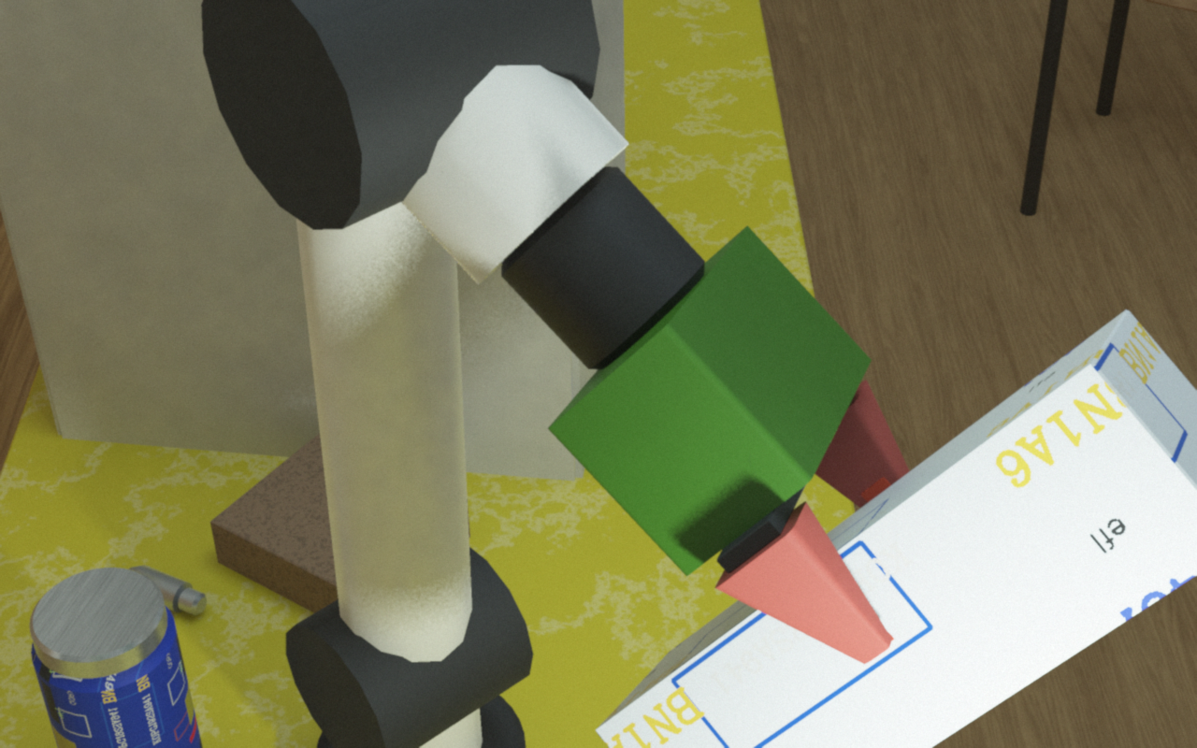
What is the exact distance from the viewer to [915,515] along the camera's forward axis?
0.56 m

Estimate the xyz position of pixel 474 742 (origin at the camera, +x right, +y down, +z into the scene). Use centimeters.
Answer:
(-6.4, 19.1, 96.3)

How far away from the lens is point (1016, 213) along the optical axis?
314.3cm

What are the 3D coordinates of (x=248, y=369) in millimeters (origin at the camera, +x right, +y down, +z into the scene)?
(-222, -3, 1181)

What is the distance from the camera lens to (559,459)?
1.19 metres

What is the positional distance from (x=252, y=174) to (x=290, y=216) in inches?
1.34

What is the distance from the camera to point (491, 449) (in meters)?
1.19

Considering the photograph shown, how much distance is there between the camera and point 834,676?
0.58 metres

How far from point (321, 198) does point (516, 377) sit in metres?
0.59

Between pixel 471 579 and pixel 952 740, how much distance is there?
1445 mm

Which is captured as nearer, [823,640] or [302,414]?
[823,640]

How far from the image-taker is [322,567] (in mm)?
1089

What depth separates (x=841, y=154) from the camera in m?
3.30

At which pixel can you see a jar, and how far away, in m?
(111, 664), 0.890 m

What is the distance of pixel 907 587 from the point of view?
56.4 centimetres

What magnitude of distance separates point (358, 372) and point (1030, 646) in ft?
1.09

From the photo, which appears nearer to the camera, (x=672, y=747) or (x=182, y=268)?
(x=672, y=747)

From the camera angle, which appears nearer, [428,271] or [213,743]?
[428,271]
